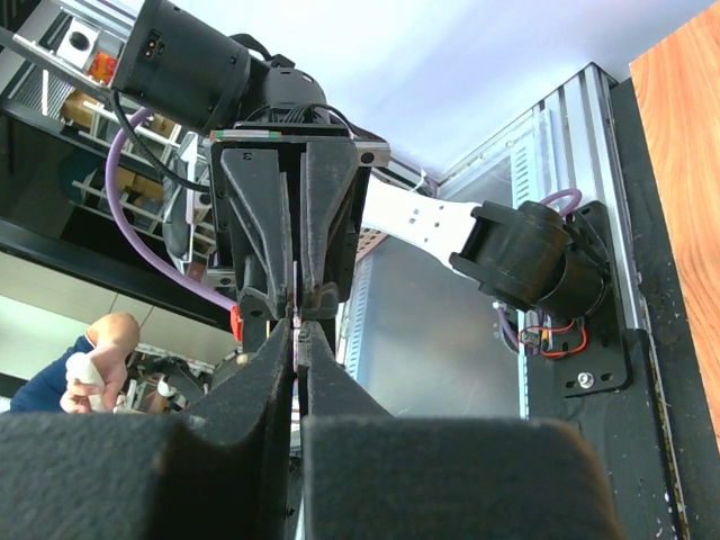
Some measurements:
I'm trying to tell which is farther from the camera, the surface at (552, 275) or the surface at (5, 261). The surface at (5, 261)
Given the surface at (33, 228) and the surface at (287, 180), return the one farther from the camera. The surface at (33, 228)
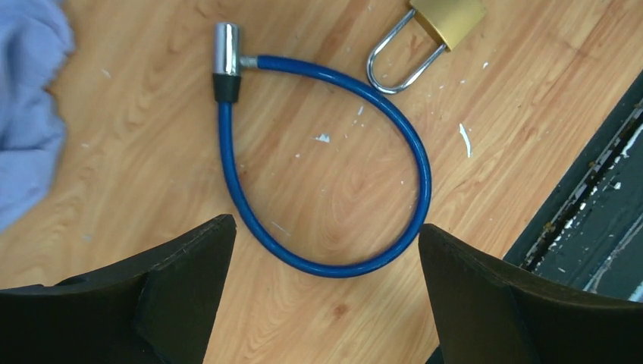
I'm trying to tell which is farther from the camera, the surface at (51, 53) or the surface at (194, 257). The surface at (51, 53)
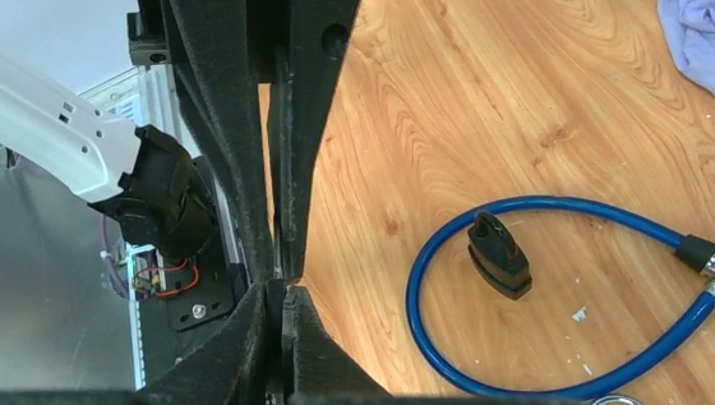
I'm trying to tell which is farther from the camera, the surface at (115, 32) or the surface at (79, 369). The surface at (115, 32)
